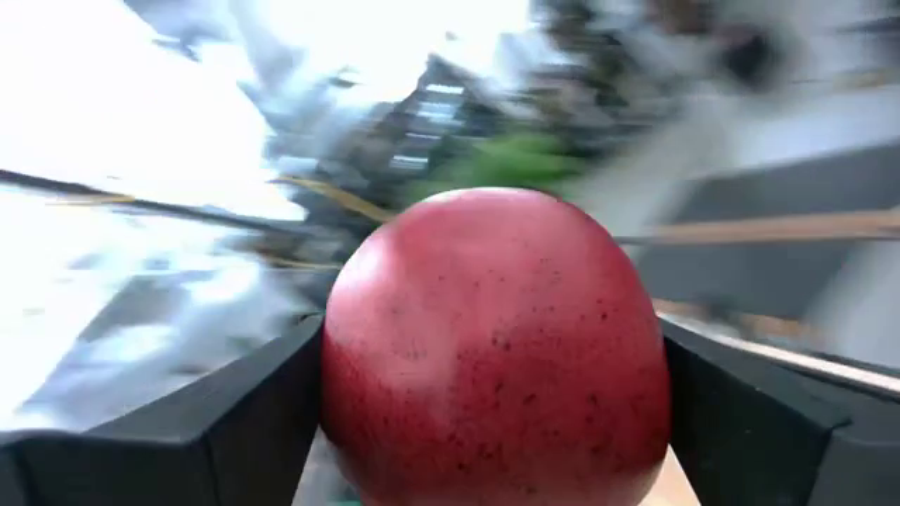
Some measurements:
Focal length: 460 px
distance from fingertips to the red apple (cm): 3.5
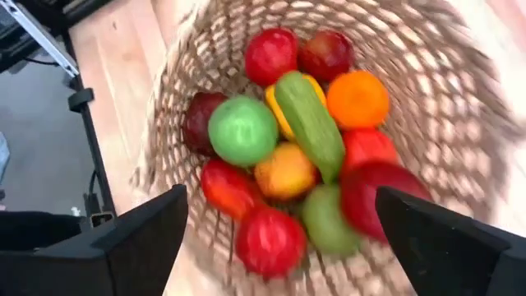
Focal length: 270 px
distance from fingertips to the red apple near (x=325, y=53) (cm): 25.5
